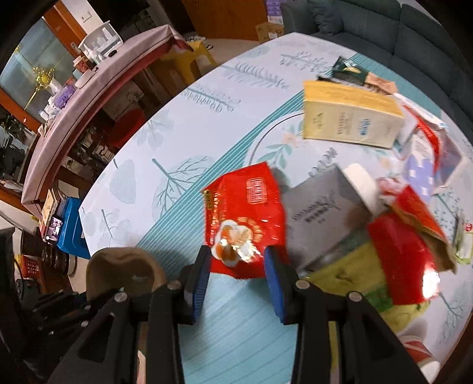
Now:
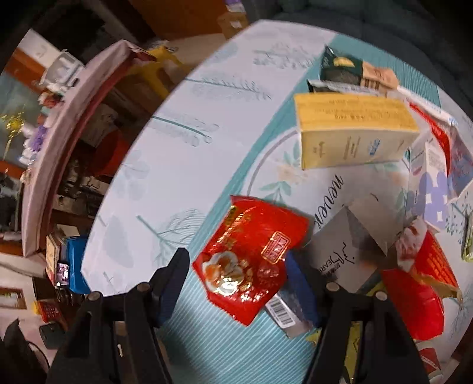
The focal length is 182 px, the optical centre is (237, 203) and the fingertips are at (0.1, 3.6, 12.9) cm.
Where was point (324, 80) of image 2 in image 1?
[332, 77]
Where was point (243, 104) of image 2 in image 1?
[263, 89]
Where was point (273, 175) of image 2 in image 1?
[278, 139]
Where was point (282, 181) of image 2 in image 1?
[285, 144]
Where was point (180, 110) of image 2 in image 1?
[210, 86]
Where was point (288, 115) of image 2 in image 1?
[300, 102]
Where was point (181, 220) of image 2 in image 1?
[192, 164]
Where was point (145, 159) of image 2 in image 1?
[172, 117]
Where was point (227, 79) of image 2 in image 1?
[255, 70]
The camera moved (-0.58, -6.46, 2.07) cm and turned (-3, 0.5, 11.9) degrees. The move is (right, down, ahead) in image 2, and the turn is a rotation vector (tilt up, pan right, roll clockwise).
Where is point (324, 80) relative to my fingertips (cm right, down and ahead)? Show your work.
In image 1: (332, 77)
Lens distortion: too large to triangulate
Depth ≈ 15.6 cm
Right of the camera ≈ 10.1 cm
Down from the camera ≈ -14.2 cm
From the fingertips = (right, down, depth) - fingertips = (10.1, -14.2, 15.6) - (0.1, 3.6, 12.9) = (10.0, -17.8, 2.7) cm
Between the fingers? no
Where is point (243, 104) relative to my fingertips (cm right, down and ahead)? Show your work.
In image 1: (263, 89)
Lens distortion: too large to triangulate
Depth ≈ 20.0 cm
Right of the camera ≈ 0.7 cm
Down from the camera ≈ -12.2 cm
From the fingertips = (right, down, depth) - fingertips = (0.7, -12.2, 20.0) - (0.1, 3.6, 12.9) = (0.6, -15.8, 7.1) cm
Between the fingers? no
